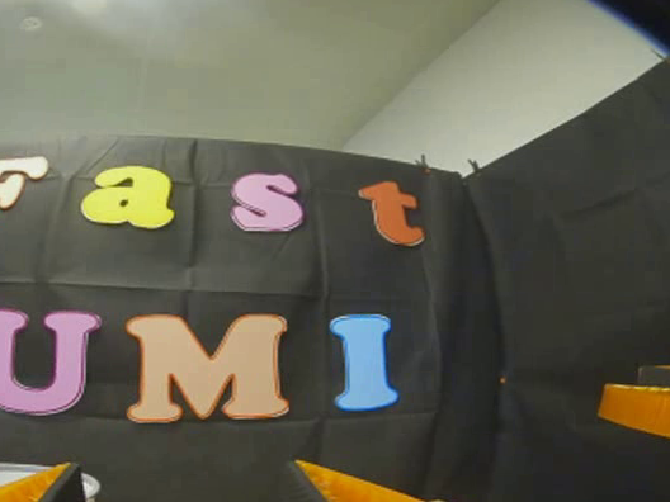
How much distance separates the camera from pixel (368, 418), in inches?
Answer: 25.6 inches
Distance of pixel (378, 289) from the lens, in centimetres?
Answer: 75.1 centimetres
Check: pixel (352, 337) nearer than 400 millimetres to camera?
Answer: No
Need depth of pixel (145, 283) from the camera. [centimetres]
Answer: 58.9 centimetres
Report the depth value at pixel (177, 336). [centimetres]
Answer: 57.8 centimetres
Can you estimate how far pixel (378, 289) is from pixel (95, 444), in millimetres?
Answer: 571 millimetres
